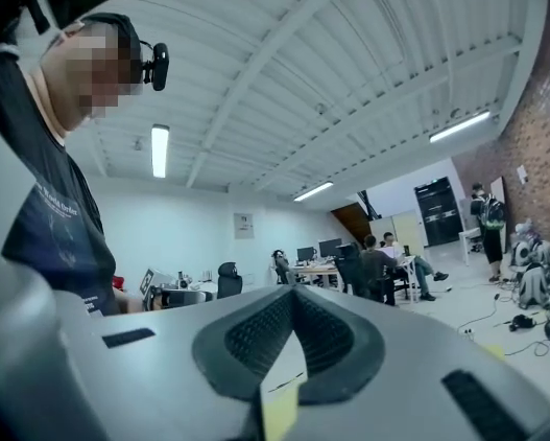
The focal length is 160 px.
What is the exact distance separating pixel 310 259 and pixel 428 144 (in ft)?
12.98

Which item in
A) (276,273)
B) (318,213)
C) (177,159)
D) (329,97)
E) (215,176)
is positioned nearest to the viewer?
(329,97)

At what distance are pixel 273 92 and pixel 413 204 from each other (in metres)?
8.16

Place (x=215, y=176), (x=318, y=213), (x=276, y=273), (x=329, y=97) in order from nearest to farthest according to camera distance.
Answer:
(x=329, y=97) → (x=215, y=176) → (x=276, y=273) → (x=318, y=213)

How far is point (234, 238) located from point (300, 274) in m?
1.67

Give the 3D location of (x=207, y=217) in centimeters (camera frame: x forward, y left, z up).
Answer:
(339.0, 150.2, 4.9)

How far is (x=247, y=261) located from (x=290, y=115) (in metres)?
3.05

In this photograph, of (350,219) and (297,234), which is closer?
(297,234)

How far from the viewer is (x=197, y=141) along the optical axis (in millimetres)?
2265

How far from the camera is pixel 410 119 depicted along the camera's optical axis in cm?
181.9

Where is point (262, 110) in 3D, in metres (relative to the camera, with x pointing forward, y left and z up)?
(1.828, 0.194, 1.457)

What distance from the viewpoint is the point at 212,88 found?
4.641 feet

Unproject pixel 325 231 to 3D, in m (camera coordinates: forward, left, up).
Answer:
(5.390, -1.768, -0.400)

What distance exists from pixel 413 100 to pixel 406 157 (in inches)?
68.16

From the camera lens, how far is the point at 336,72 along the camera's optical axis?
1259mm

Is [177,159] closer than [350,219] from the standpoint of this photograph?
Yes

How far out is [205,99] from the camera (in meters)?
1.55

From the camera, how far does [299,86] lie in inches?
58.00

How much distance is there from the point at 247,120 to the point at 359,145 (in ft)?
7.19

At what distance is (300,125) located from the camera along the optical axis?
2.16 meters

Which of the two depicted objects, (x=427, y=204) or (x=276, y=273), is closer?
(x=276, y=273)

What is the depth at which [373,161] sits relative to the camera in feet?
10.28

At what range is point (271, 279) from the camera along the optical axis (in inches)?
150.96
